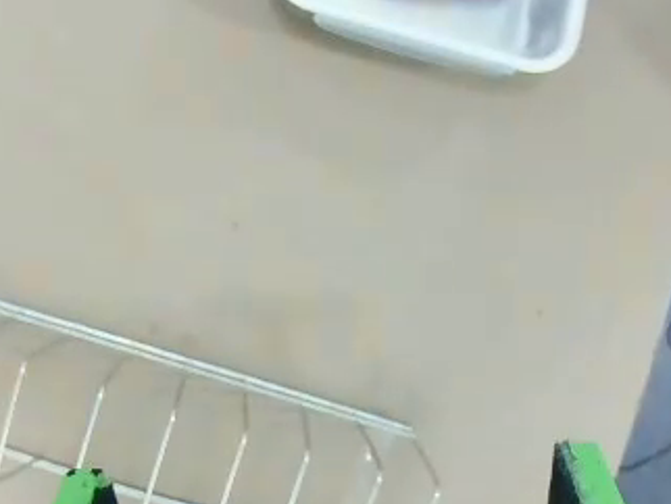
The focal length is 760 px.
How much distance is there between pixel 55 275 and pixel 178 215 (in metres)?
0.09

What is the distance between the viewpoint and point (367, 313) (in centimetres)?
47.6

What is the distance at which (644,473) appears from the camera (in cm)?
140.5

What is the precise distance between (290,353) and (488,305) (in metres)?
0.13

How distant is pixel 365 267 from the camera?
1.566 feet

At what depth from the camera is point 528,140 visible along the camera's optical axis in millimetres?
492

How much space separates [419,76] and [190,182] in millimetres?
163

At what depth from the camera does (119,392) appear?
459mm

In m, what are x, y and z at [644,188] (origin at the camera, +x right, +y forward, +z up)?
(0.215, 0.499, 0.047)

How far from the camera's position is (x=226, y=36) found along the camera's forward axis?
0.48 meters

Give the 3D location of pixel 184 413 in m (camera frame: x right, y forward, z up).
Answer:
(-0.096, 0.463, -0.101)

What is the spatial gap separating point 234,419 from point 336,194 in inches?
6.14

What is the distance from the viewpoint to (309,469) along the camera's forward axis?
0.47 m

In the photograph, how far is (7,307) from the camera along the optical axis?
452 mm

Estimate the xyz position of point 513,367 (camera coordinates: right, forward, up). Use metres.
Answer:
(0.117, 0.483, -0.075)

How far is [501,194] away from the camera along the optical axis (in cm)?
48.8

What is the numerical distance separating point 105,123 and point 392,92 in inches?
7.32

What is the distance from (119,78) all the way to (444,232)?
9.16 inches
